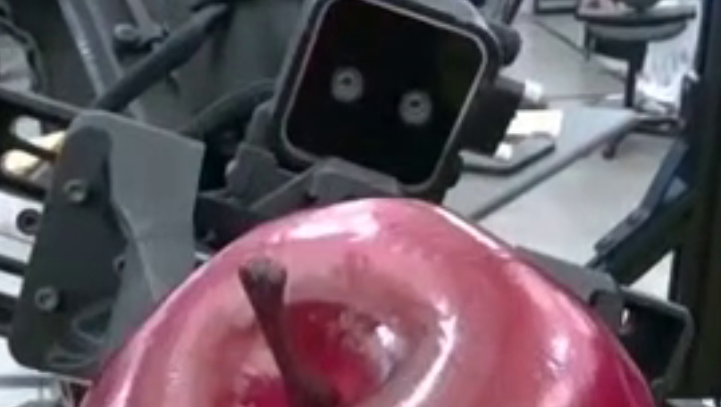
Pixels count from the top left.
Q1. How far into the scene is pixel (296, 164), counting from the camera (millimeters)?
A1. 222 millimeters.

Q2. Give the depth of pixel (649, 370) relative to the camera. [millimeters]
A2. 228 millimeters.

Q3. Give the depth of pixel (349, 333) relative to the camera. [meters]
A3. 0.093 meters.

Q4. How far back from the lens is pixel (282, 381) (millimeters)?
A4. 91 millimeters.

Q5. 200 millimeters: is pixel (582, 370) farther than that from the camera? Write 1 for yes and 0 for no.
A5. 0

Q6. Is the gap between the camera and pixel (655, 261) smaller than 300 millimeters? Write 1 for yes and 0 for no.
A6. 0

